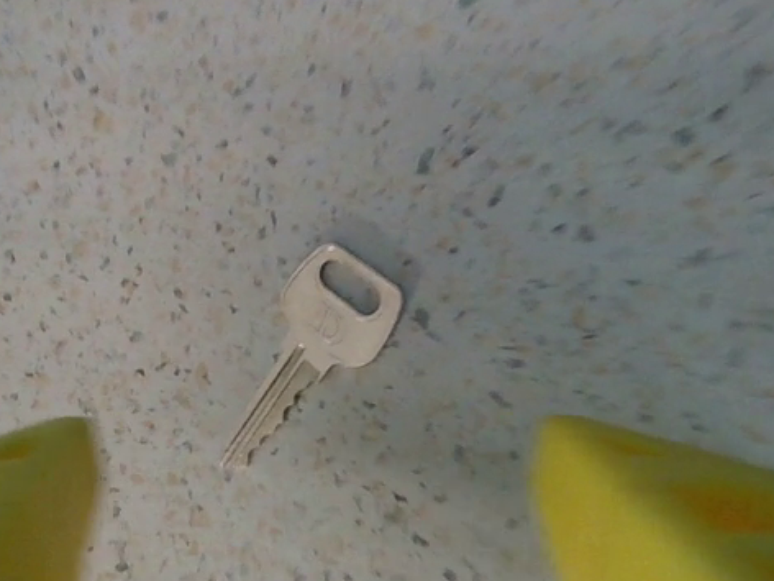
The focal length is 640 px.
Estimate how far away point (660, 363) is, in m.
0.111
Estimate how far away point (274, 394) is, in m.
0.136
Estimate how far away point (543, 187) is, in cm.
12.4
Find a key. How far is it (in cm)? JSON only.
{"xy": [330, 335], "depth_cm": 13.4}
